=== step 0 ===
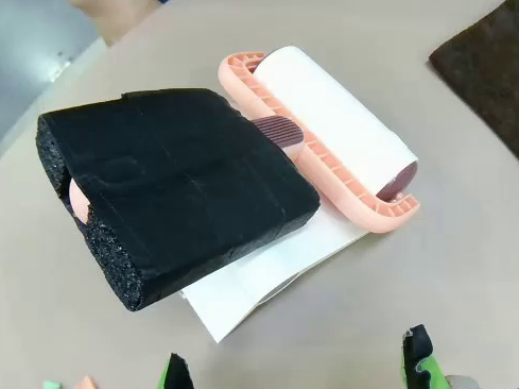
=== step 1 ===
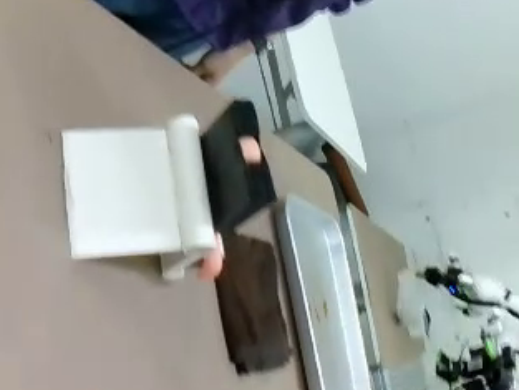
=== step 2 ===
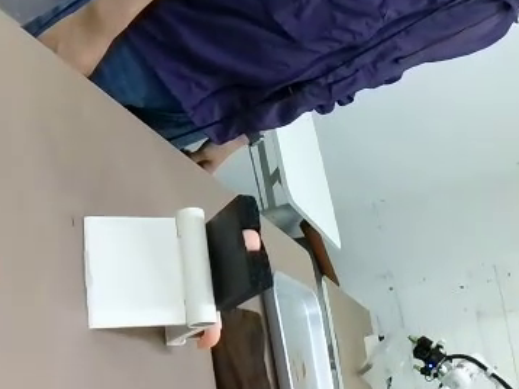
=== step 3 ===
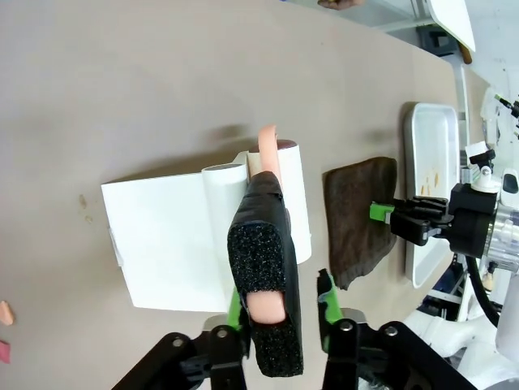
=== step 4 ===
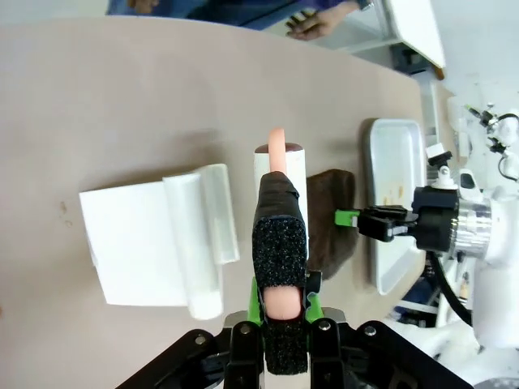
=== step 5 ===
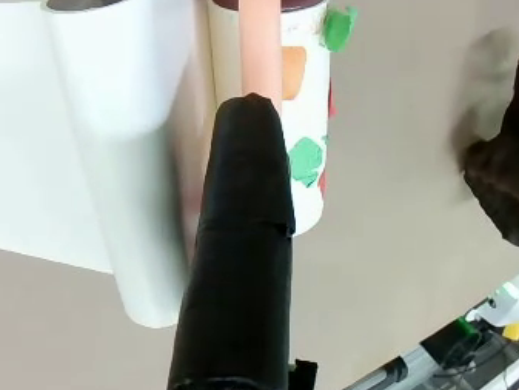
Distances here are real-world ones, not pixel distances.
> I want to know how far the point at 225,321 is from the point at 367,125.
roughly 0.24 m
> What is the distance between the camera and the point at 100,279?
roughly 0.27 m
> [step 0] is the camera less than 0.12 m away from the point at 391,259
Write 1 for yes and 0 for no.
0
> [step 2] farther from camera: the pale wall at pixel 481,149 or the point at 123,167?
the pale wall at pixel 481,149
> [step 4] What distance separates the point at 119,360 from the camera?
roughly 0.24 m
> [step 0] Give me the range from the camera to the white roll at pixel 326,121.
roughly 0.20 m
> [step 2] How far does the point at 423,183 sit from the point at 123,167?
roughly 3.45 m
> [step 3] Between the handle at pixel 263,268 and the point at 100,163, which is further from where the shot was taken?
the point at 100,163
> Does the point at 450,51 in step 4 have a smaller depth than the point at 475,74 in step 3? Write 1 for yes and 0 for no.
0
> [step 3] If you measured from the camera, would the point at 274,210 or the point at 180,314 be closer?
the point at 274,210
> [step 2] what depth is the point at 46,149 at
roughly 0.43 m
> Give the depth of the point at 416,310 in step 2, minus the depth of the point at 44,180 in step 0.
3.36 m
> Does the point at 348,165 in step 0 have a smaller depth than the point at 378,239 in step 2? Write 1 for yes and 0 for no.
1
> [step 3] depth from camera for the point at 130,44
roughly 0.19 m
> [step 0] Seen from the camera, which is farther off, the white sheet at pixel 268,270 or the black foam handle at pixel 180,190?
the white sheet
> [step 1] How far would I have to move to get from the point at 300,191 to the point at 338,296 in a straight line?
roughly 0.21 m
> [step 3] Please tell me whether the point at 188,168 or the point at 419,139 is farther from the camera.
the point at 419,139
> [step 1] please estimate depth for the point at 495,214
roughly 3.60 m
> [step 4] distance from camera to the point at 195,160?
roughly 0.29 m
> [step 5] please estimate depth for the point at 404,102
roughly 0.32 m
